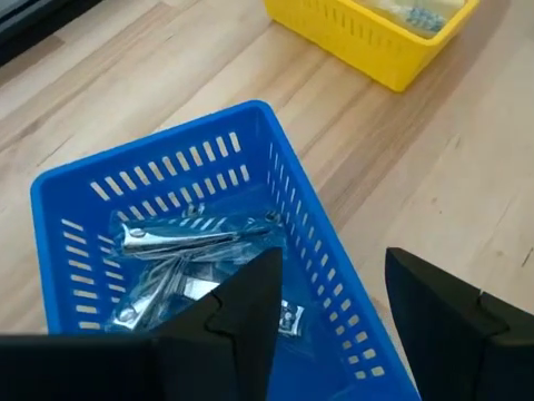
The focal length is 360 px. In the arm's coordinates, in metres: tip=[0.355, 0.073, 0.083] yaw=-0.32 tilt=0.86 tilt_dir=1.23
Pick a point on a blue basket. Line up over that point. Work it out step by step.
Blue basket: pixel (67, 201)
Spot straight below the gripper: (320, 321)
Error right in the image ≈ -0.117 m
Error up in the image ≈ 0.044 m
Image right, in the arm's axes = (cos(yaw), sin(yaw)) = (cos(-0.32), sin(-0.32)) = (0.949, -0.315)
Image up, in the arm's axes = (-sin(yaw), cos(yaw)) = (0.315, 0.949)
Move = error right × image right + error up × image up = -0.117 × (0.949, -0.315) + 0.044 × (0.315, 0.949) = (-0.097, 0.079) m
Goal = tip + move = (0.355, 0.073) + (-0.097, 0.079) = (0.258, 0.152) m
Distance to move = √((-0.097)² + 0.079²) = 0.125 m
Lined up already (within 0.02 m)? 0.125 ≥ 0.02, so no
